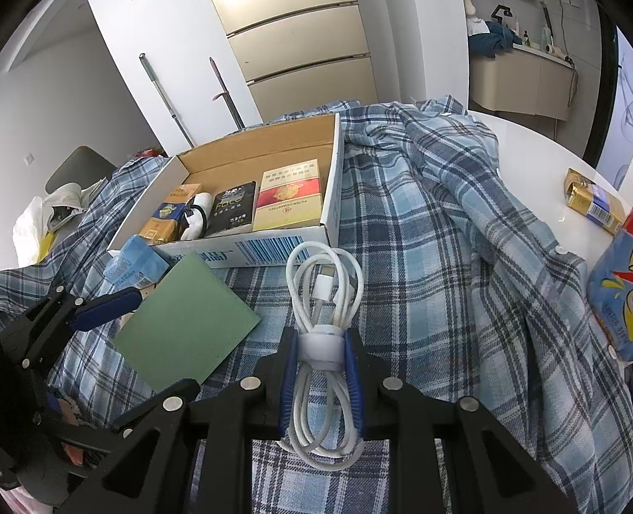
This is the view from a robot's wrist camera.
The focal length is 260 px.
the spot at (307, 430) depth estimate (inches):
3.9
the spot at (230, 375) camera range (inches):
5.8
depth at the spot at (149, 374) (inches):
5.5
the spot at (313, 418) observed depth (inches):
4.8
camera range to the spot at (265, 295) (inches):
7.1
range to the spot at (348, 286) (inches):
4.7
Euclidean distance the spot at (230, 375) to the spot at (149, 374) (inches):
2.5
